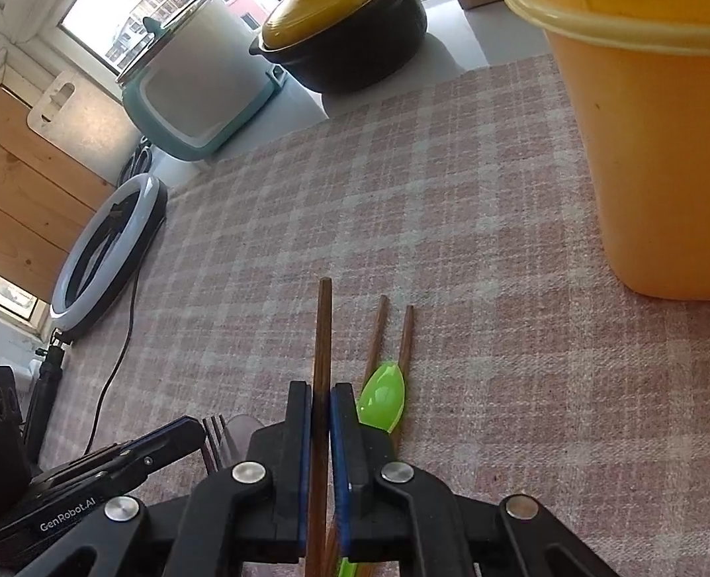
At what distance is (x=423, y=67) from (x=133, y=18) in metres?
0.54

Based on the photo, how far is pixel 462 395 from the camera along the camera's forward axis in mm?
177

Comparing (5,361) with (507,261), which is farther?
(5,361)

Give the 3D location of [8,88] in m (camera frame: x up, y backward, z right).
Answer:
(0.368, -0.464, -0.614)

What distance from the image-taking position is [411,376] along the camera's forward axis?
0.20 m

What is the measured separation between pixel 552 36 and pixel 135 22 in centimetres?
71.7

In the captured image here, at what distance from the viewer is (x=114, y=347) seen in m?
0.37

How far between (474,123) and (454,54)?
10.4 cm

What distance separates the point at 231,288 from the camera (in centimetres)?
30.4

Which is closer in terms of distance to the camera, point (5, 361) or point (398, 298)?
point (398, 298)

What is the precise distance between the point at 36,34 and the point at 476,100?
741 millimetres

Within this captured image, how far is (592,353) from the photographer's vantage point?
0.15 metres

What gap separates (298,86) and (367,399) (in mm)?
380

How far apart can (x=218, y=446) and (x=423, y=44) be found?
37.7 centimetres

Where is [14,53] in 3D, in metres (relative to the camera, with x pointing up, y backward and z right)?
(0.432, -0.443, -0.599)

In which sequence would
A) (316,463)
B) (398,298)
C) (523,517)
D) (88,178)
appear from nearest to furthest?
1. (523,517)
2. (316,463)
3. (398,298)
4. (88,178)

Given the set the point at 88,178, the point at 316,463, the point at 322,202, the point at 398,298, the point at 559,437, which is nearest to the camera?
the point at 316,463

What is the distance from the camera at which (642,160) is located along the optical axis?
0.278 feet

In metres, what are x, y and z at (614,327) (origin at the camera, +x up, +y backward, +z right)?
(-0.017, -0.152, 0.114)

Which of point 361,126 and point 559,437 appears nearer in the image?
point 559,437

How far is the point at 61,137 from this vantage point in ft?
1.74

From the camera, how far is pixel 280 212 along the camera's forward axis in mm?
317

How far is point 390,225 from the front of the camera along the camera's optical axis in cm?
24.8
